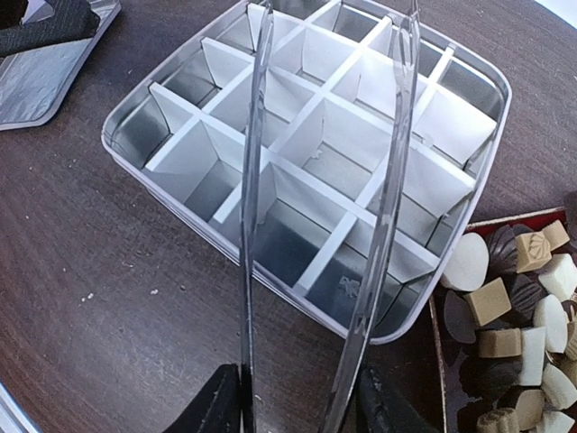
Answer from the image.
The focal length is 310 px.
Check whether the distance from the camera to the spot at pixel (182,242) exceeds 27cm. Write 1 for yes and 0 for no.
0
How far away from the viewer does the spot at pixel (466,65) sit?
16.0cm
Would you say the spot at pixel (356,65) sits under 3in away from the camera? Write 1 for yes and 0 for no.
0
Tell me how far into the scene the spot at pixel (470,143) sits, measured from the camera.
15.8cm
